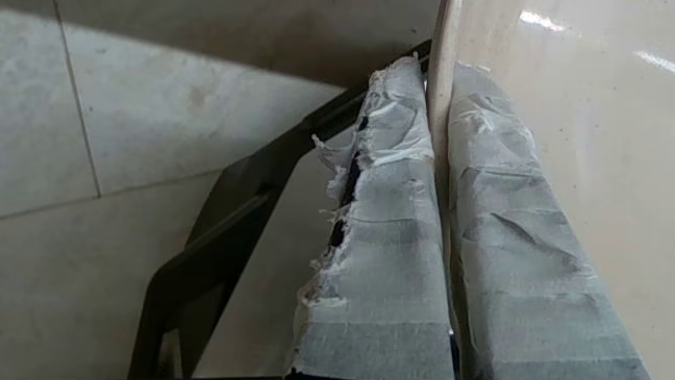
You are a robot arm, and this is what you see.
How far into the scene is the tiled floor at (23,56), counting from the camera? Use a full sentence.
=> The estimated depth of the tiled floor at (23,56) from the camera is 61.3cm.
what is distance between point (28,347) and the tiled floor at (23,56)
Use a full sentence.
=> A straight line from point (28,347) to the tiled floor at (23,56) would be 27.7cm long.
i need the depth for point (50,85)
Tell me briefly.
=> Point (50,85) is at a depth of 62.5cm.
Distance from camera to point (142,147): does it exceed 100cm? Return a boolean.
=> False
From this vantage point, how far off is point (114,143)? Tell me briefly.
=> The depth of point (114,143) is 65.4cm.
